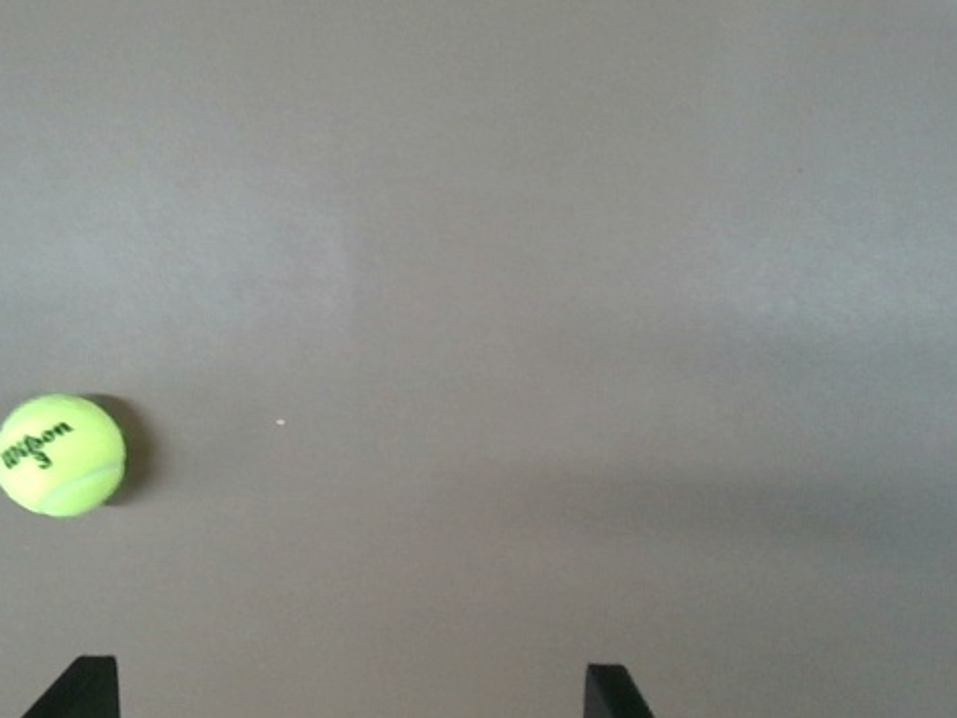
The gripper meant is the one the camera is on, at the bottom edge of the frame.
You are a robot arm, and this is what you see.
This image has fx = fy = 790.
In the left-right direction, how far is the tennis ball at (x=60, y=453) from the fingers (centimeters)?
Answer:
Roughly 17.3 cm left for the tennis ball at (x=60, y=453).
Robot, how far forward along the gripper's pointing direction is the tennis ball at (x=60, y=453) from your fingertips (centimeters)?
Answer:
About 26.0 cm, forward only.
